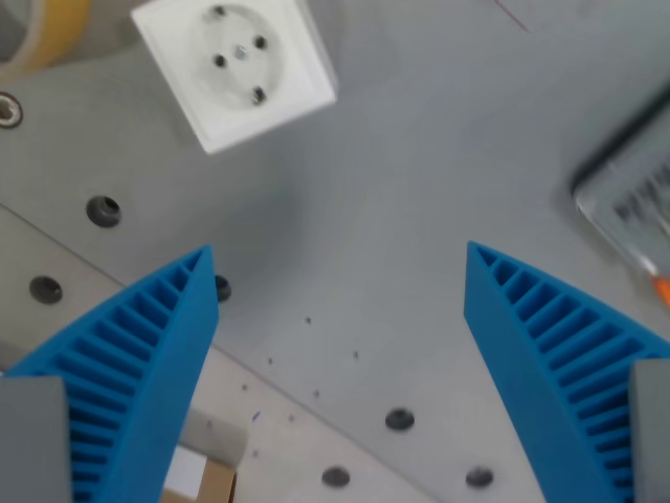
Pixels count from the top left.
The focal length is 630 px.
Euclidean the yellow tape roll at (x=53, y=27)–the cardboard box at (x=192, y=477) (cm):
25.3
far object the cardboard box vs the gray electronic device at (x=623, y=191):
cardboard box
